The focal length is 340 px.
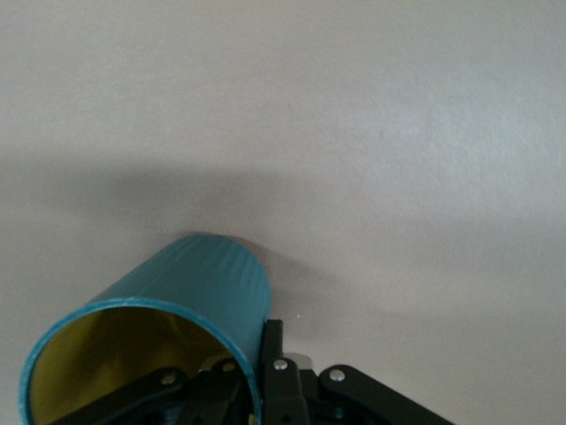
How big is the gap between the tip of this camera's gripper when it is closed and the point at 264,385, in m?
0.059

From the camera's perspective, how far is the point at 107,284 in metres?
0.216

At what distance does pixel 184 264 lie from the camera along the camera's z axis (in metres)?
0.150

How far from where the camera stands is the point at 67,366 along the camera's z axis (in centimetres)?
13.6

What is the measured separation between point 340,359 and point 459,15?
208 millimetres

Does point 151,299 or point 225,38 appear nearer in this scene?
point 151,299

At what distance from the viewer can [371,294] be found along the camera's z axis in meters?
0.206

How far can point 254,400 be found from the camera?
0.113m

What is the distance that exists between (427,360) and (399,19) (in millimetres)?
200

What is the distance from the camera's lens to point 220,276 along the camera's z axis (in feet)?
0.494

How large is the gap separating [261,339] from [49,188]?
165 mm

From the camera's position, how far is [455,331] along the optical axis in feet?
0.679

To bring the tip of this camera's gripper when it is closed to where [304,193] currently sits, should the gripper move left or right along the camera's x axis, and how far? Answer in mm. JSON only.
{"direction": "right", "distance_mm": 22}

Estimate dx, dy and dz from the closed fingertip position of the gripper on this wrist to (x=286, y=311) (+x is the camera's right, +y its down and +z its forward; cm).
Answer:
(1.1, 0.0, 4.7)

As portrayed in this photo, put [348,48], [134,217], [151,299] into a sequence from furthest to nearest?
[134,217]
[348,48]
[151,299]

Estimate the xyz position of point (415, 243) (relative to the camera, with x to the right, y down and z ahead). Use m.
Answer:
(0.076, 0.017, 0.200)

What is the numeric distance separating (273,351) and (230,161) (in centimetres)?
11.1

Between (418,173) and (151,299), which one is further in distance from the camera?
(418,173)

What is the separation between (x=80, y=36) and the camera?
19.4 centimetres

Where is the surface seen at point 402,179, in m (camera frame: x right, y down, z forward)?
(0.067, -0.020, 0.195)

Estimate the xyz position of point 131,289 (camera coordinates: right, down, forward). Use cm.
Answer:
(-5.4, 2.7, 11.9)

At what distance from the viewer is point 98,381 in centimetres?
15.2

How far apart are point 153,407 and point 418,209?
0.533 feet

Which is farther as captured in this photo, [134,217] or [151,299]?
[134,217]

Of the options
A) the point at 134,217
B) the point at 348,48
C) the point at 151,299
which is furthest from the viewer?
the point at 134,217

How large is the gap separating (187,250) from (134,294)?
59 millimetres

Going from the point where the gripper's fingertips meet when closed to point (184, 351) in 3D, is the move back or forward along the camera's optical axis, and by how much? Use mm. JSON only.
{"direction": "forward", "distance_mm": 38}
